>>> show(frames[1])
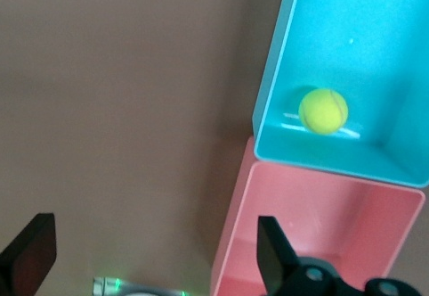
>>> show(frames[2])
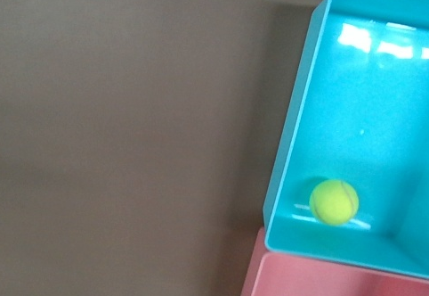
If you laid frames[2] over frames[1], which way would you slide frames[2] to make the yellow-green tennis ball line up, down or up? up
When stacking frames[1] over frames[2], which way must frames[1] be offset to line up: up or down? down
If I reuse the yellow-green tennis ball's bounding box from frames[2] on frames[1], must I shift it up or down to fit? up
